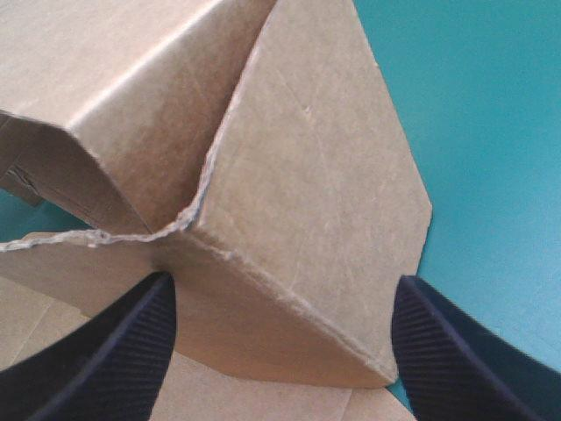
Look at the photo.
Depth estimate for the point at (486, 285), please. I need it in centimetres. No need to be exact. -> Its depth is about 23 cm.
Is it more than 20 cm from the camera to the point at (211, 199)? (yes/no) -> No.
Estimate the camera's range to the point at (94, 305). I need it in centimetres. No need to be exact. -> Somewhere near 18 cm.
What's the camera's distance to the point at (403, 63)? I need it in centimetres. No need to be exact. -> Depth: 33 cm.
